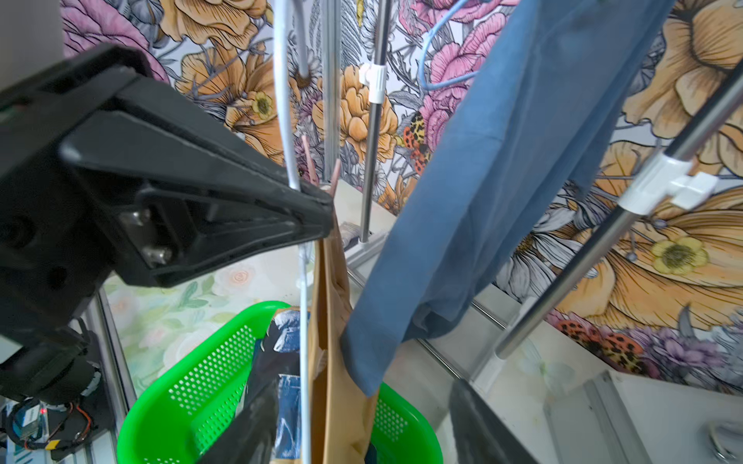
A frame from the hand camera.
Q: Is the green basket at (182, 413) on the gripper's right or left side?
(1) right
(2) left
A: 2
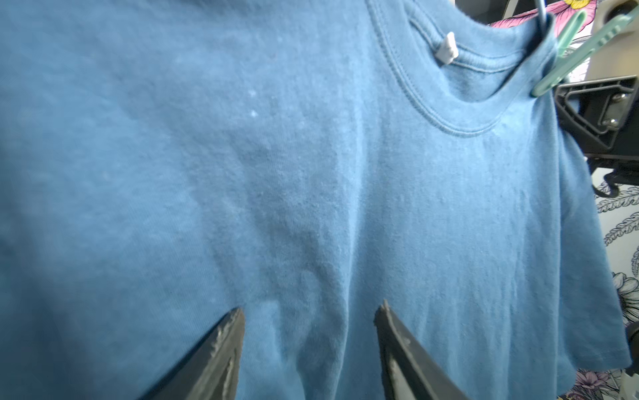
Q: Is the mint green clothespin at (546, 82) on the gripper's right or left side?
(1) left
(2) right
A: 2
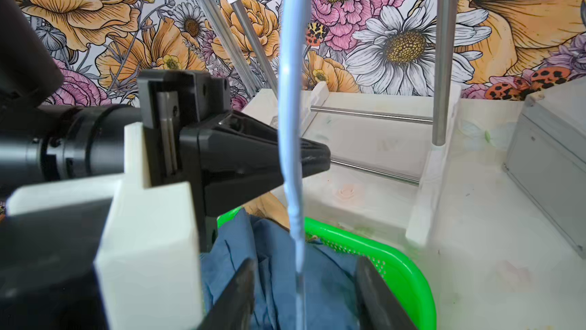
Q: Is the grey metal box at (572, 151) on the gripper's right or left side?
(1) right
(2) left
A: 1
